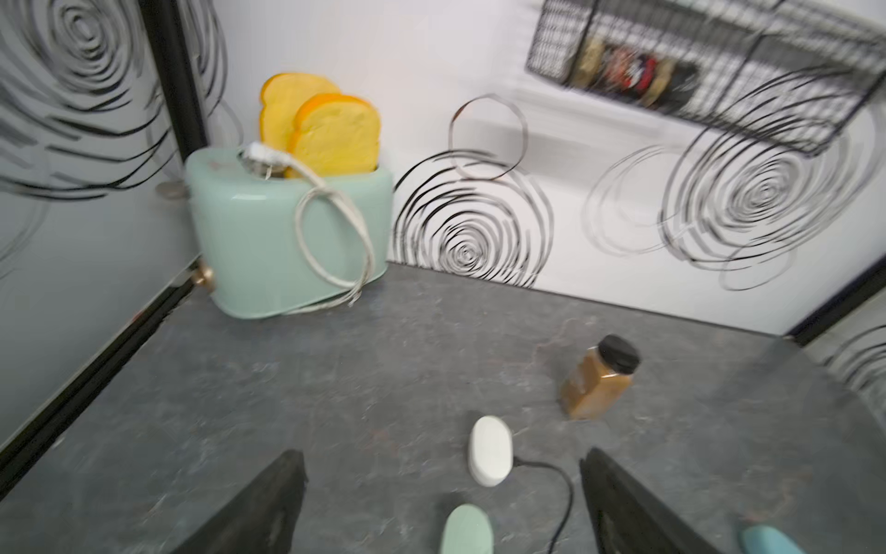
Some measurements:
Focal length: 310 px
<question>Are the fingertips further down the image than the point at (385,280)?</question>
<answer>yes</answer>
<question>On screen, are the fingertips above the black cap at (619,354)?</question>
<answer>no</answer>
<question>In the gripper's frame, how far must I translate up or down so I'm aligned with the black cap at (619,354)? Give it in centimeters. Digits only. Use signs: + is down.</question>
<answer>13.0</answer>
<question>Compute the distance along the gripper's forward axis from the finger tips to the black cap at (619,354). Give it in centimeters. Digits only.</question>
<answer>20.2</answer>
